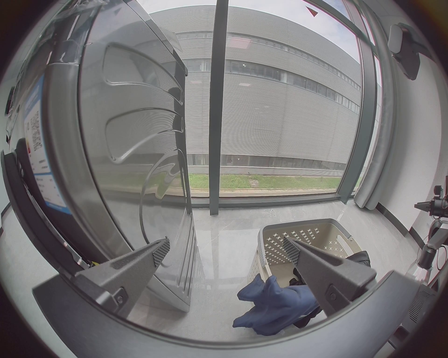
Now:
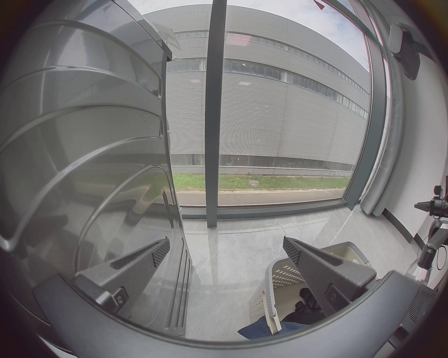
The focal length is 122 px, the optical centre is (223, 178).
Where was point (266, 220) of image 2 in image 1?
[262, 209]
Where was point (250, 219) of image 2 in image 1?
[248, 208]
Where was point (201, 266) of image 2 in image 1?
[204, 246]
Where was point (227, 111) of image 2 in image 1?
[228, 111]
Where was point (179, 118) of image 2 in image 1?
[187, 119]
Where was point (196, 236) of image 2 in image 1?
[200, 222]
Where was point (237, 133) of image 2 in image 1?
[236, 131]
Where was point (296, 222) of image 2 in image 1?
[290, 212]
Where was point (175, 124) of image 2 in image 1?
hidden
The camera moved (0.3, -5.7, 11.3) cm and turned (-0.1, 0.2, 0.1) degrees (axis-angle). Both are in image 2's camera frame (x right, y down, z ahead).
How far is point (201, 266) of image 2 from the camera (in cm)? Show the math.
In image 1: (204, 246)
Lens distortion: too large to triangulate
Depth by eye ≈ 54.3 cm
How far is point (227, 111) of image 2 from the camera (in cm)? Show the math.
In image 1: (228, 111)
Lens distortion: too large to triangulate
Depth by eye ≈ 61.9 cm
